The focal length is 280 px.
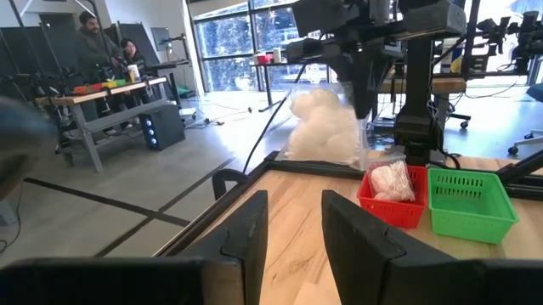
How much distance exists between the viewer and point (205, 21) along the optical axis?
5305 millimetres

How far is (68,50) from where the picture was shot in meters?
3.460

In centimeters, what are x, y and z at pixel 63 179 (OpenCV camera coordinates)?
(-239.5, 31.3, 314.9)

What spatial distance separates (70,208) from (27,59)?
2094 mm

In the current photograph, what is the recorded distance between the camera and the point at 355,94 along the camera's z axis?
296 millimetres

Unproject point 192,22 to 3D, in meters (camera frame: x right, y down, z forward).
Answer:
(-1.549, -2.551, 5.399)

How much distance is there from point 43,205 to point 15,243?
1.954ft

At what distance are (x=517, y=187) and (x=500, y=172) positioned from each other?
0.139ft

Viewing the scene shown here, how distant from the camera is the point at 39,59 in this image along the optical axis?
10.810ft

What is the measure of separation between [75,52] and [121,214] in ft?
8.172

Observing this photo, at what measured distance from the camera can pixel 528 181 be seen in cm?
52.8

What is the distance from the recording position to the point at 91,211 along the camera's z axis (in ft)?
7.970

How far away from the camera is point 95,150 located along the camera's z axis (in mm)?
3168

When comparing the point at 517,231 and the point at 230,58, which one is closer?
the point at 517,231

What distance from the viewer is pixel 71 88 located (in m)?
3.221

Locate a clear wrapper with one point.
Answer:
(327, 127)

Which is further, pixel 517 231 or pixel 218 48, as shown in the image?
pixel 218 48

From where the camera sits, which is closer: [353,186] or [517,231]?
[517,231]
